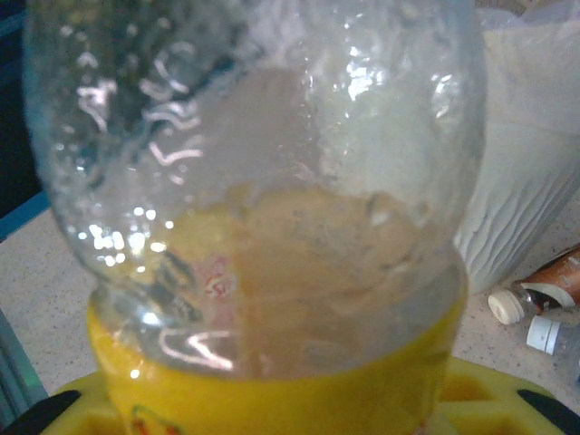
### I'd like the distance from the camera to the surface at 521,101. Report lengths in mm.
roughly 173mm

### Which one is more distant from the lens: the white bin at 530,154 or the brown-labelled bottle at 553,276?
the brown-labelled bottle

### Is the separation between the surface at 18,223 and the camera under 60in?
yep

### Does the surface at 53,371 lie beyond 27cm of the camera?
yep

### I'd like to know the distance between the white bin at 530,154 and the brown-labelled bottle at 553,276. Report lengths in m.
roughly 0.198m

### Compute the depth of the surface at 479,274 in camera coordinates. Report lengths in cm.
roughly 34.1cm

